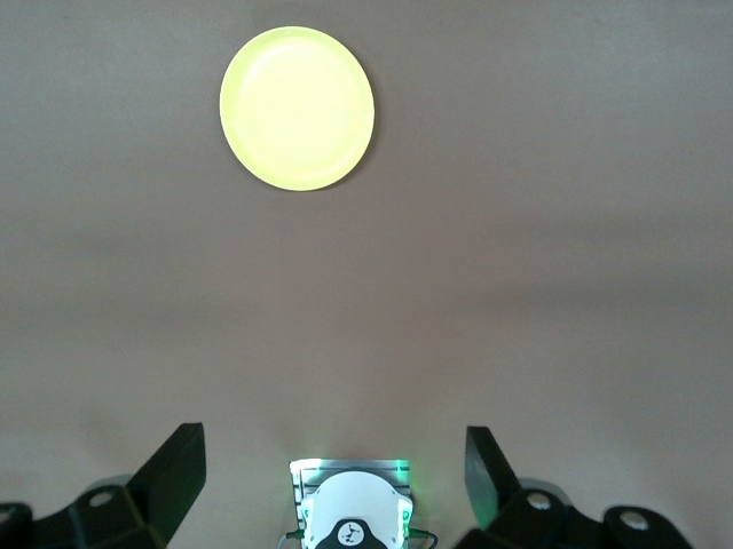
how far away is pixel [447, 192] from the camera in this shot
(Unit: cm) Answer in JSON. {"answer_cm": 57}
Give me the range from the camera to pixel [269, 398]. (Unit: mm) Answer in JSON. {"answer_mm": 683}
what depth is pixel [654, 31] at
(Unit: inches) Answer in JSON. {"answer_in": 19}
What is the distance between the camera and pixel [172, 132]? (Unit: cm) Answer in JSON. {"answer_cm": 55}
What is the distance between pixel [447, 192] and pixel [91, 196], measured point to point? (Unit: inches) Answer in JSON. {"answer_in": 19}
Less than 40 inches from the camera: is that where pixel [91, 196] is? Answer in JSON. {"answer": true}
